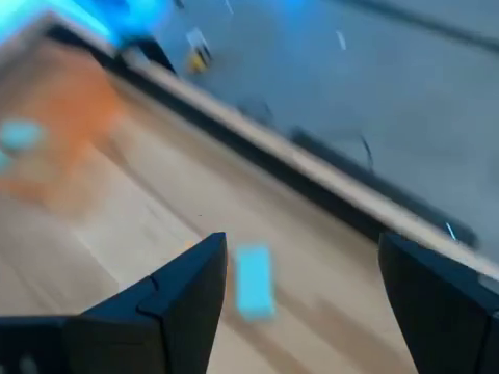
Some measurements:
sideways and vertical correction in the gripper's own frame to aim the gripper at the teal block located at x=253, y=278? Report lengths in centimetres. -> 3.0 centimetres to the left and 13.0 centimetres down
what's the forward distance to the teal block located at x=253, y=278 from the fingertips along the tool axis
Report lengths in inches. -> About 6.4 inches
